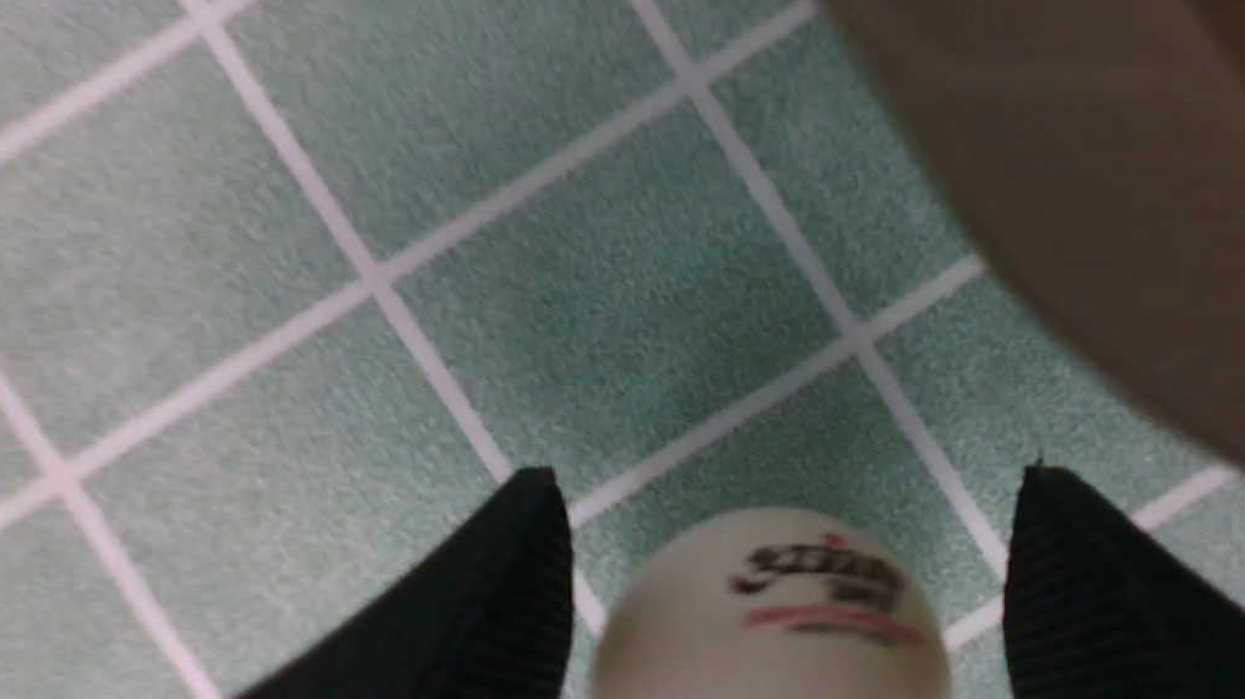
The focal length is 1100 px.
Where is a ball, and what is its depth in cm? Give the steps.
Pixel: (773, 609)
Endpoints: (620, 603), (928, 603)
Size in pixels = 928 − 620 = 308 px
Actual size ≈ 3.2 cm
Depth = focal length × actual size / size in pixels = 1100 × 3.2 / 308 = 11.4 cm
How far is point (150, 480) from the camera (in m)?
0.139
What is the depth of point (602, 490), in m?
0.138
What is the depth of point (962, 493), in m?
0.138
